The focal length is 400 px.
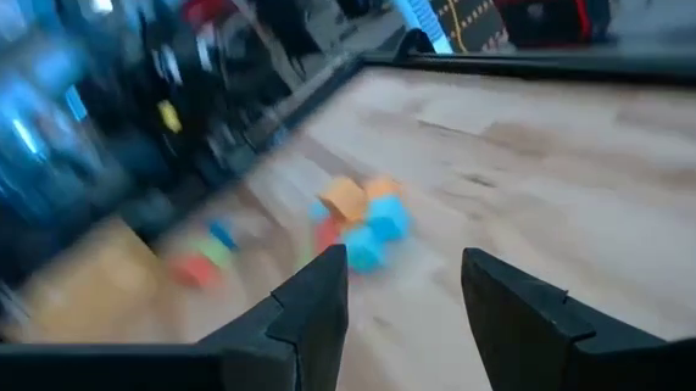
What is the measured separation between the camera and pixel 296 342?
61 millimetres

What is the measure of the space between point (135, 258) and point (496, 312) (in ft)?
2.162

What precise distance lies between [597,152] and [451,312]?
176 mm

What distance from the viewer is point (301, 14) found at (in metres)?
4.528

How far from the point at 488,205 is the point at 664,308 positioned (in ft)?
0.497

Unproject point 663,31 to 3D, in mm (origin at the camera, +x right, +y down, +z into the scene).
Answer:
(1442, -753, 1712)

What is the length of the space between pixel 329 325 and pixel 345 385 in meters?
0.243

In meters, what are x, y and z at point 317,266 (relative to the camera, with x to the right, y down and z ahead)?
(-0.007, 0.016, 0.091)

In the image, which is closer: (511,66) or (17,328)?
(511,66)

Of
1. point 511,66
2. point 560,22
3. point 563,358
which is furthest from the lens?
point 560,22

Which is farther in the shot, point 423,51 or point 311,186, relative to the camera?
point 423,51

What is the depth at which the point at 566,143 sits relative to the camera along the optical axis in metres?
0.335

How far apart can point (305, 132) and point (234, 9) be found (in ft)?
13.413

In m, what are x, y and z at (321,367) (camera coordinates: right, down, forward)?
(-0.005, 0.034, 0.078)

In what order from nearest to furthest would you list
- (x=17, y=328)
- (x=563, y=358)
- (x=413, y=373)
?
(x=563, y=358) < (x=413, y=373) < (x=17, y=328)

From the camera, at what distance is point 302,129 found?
75.8cm

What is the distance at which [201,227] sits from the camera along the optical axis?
70.2 centimetres

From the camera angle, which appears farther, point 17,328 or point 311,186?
point 17,328

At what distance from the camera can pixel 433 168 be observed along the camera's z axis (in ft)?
1.387

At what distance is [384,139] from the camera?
1.761ft

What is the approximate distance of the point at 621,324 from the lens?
0.062 metres

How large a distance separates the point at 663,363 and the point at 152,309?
0.641 metres

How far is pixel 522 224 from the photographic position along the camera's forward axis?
0.303 m
